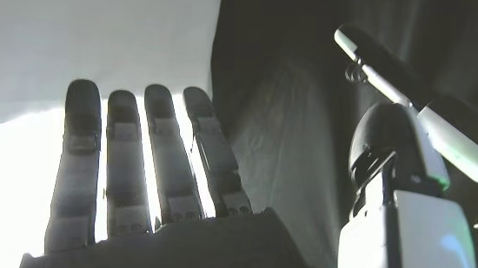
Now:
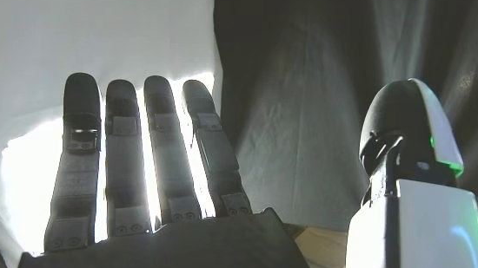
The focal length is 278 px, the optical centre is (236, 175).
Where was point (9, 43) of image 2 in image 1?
[10, 30]
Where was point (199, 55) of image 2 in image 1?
[195, 73]
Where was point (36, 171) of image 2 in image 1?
[7, 162]
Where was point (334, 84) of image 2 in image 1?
[314, 124]
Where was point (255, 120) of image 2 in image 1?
[236, 147]
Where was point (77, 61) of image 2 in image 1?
[75, 60]
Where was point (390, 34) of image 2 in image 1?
[369, 86]
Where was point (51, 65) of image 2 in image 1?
[48, 59]
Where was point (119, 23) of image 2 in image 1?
[123, 33]
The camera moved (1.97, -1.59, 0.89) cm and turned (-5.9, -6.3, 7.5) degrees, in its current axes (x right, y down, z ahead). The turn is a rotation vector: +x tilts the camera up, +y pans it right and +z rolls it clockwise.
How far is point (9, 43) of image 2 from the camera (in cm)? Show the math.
In image 1: (10, 30)
Lens distortion: too large to triangulate
Depth ≈ 39.1 cm
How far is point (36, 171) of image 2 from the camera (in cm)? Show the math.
In image 1: (7, 162)
Lens distortion: too large to triangulate
Depth ≈ 49.7 cm
